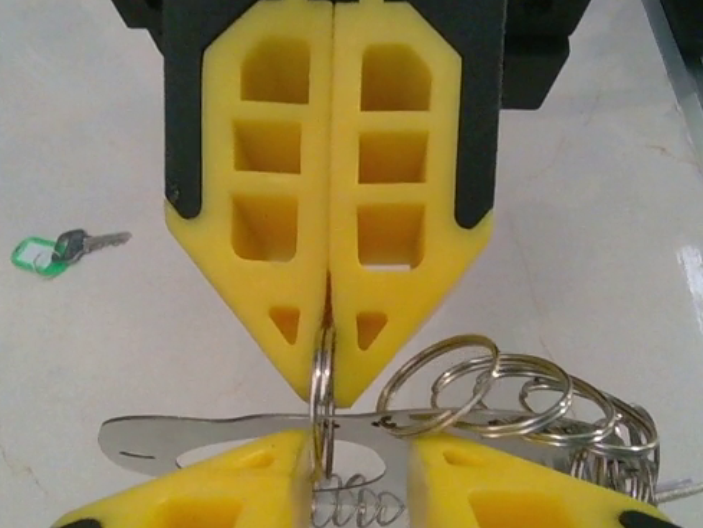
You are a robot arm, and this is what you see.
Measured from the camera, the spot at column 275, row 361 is 89 mm away.
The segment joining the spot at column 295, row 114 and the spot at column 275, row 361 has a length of 38 mm.
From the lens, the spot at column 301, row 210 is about 86 mm away.
